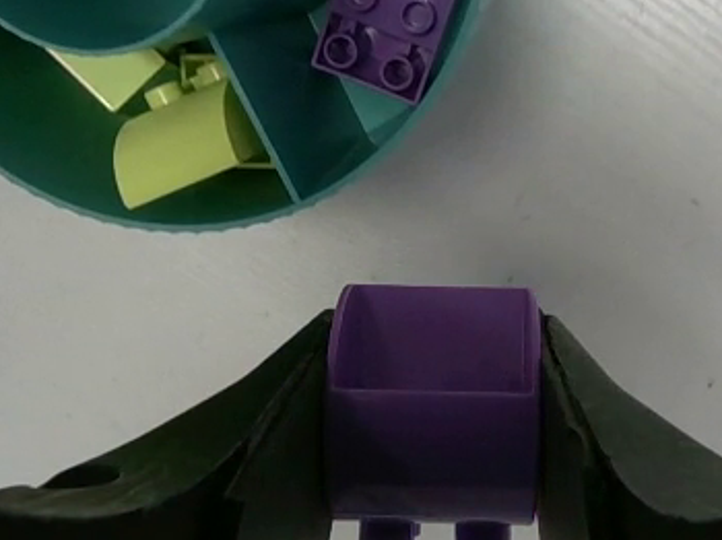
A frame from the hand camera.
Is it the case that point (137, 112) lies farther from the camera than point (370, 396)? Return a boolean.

true

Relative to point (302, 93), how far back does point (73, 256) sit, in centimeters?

11.8

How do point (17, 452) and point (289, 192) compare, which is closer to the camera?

point (289, 192)

